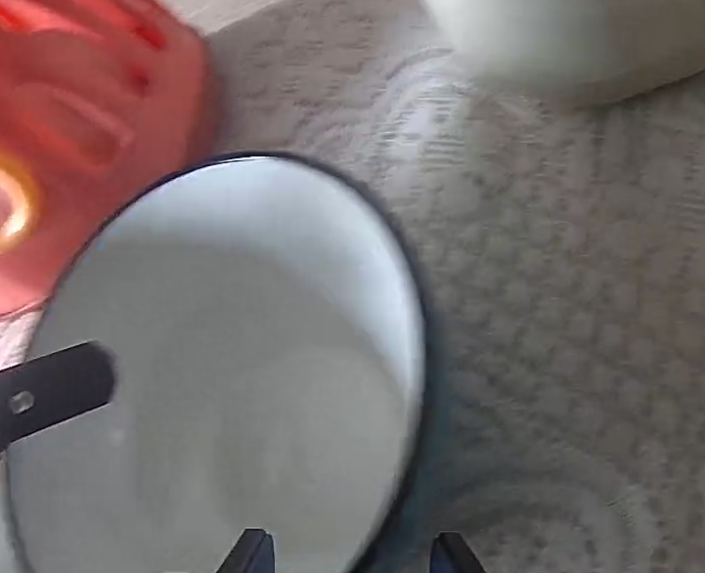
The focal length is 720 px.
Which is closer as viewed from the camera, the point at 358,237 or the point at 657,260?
the point at 358,237

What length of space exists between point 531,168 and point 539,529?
4.67 inches

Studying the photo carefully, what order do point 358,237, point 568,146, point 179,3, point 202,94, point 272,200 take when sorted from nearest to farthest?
point 358,237 → point 272,200 → point 568,146 → point 202,94 → point 179,3

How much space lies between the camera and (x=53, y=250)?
0.281 meters

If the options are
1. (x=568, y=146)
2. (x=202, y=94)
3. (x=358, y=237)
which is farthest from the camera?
(x=202, y=94)

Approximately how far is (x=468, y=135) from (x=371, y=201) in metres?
0.098

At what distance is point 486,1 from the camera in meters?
0.203

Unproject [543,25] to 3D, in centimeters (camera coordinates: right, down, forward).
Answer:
(5.6, -7.9, 20.3)

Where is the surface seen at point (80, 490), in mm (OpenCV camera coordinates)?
(-83, 60, 205)

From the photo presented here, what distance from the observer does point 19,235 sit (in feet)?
0.867

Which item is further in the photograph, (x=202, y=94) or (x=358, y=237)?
(x=202, y=94)

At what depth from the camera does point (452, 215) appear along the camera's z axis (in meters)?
0.247

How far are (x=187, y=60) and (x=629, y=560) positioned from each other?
25.5 centimetres

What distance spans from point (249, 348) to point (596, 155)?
130 millimetres

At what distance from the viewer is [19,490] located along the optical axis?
0.644ft

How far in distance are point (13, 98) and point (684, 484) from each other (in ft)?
0.822

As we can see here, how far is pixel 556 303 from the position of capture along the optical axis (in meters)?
0.218

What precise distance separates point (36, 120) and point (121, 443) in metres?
0.121

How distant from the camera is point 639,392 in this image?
0.638 feet

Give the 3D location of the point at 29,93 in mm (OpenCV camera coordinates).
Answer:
(-116, -73, 240)

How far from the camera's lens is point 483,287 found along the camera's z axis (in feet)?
0.759

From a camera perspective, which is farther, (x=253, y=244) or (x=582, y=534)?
(x=253, y=244)

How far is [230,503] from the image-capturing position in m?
0.219
